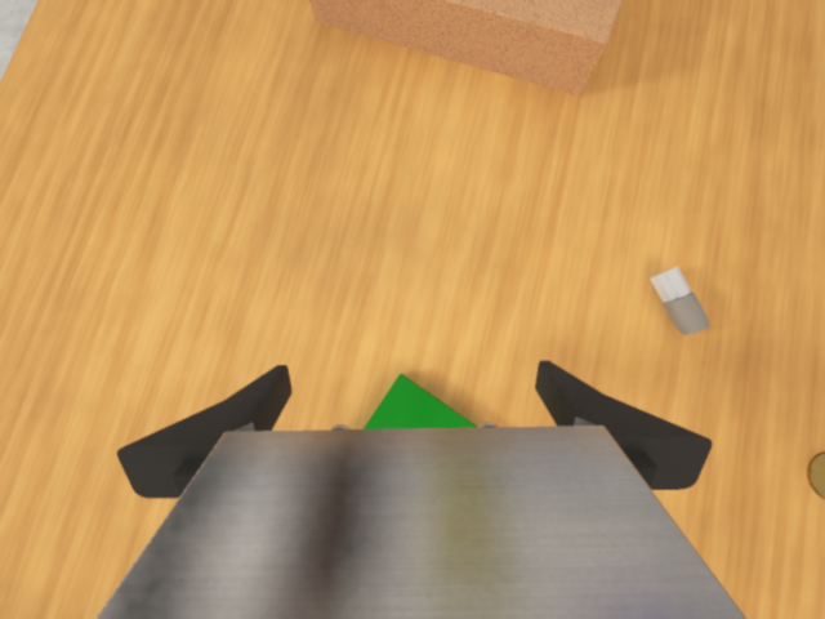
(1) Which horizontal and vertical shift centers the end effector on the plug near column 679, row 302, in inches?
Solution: Right: 5.4 inches and up: 0.4 inches.
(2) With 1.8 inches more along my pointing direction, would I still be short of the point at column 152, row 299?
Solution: Yes.
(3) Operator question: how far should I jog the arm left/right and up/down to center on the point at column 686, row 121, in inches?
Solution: Right: 6.4 inches and up: 3.8 inches.
